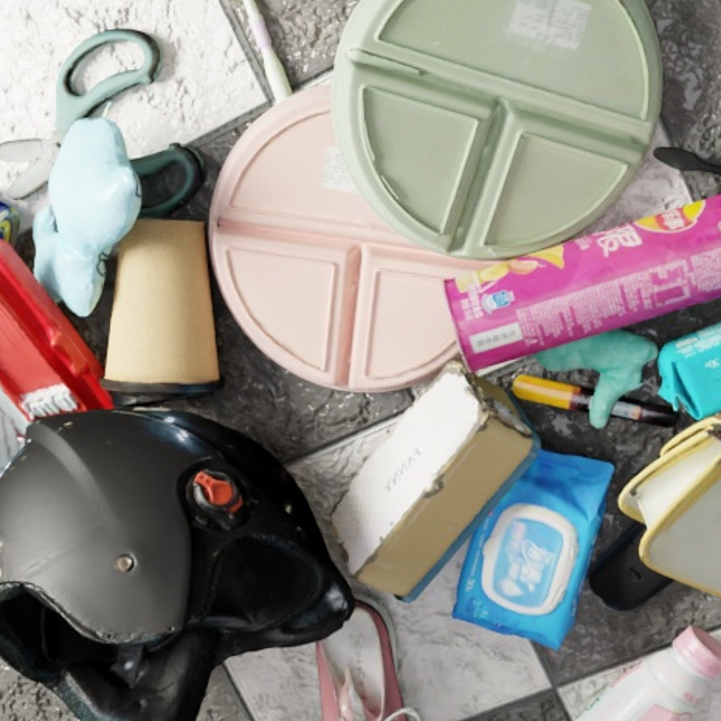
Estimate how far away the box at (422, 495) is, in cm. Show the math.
Edge pixels: (507, 393), (354, 578)
Actual size across the line of sight ≈ 17.8 cm
Apparent size = √((507 − 354)² + (578 − 393)²) = 240 px
Focal length ≈ 1420 px
Distance = focal length × actual size ÷ apparent size = 1420 × 17.8 ÷ 240 = 105.3 cm
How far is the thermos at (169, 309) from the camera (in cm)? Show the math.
Edge pixels: (148, 218), (164, 399)
Actual size across the line of sight ≈ 13.6 cm
Apparent size = √((164 − 148)² + (399 − 218)²) = 182 px
Distance = focal length × actual size ÷ apparent size = 1420 × 13.6 ÷ 182 = 106.1 cm
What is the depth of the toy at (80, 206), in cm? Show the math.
Edge pixels: (117, 127), (57, 301)
Actual size across the line of sight ≈ 13.4 cm
Apparent size = √((117 − 57)² + (301 − 127)²) = 184 px
Distance = focal length × actual size ÷ apparent size = 1420 × 13.4 ÷ 184 = 103.4 cm
